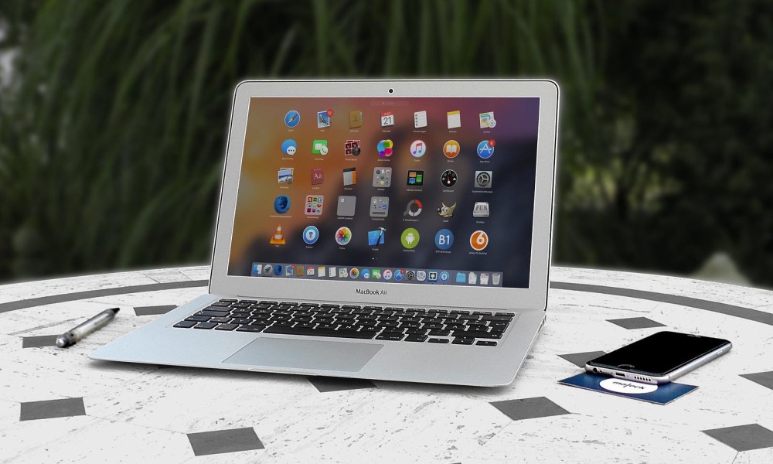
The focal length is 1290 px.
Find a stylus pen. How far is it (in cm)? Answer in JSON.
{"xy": [86, 328], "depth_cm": 110.4}
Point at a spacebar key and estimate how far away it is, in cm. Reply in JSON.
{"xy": [321, 332], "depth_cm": 106.0}
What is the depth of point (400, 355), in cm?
100.0
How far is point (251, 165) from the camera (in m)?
1.21
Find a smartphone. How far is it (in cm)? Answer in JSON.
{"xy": [659, 357], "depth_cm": 101.2}
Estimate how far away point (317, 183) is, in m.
1.18
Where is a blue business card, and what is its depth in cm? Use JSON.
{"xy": [629, 387], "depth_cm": 95.8}
